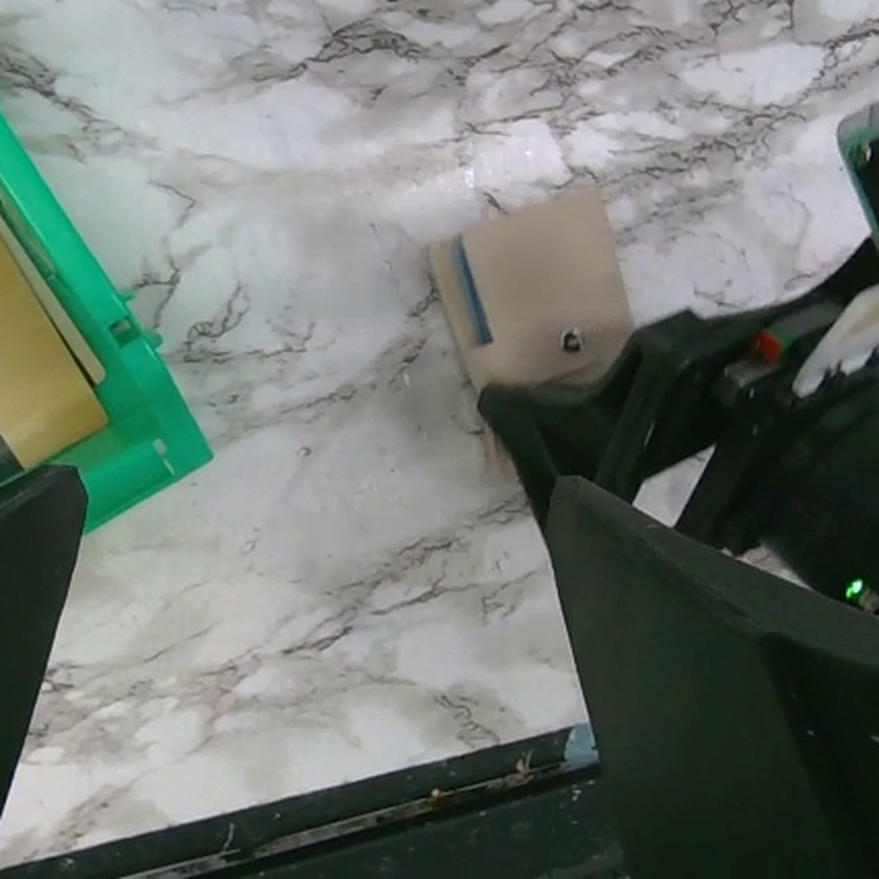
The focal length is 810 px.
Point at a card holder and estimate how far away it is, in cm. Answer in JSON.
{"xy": [550, 283], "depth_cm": 31.4}
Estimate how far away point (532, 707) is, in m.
0.37
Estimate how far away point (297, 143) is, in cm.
30.7
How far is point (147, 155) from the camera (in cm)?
29.3
